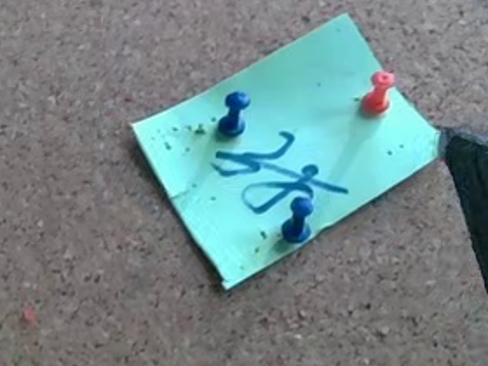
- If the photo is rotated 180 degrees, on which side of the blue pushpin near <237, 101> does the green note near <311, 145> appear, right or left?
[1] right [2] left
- 2
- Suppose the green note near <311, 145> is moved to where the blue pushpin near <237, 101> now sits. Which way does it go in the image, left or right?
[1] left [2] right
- 1
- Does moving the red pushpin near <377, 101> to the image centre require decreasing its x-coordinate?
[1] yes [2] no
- 1
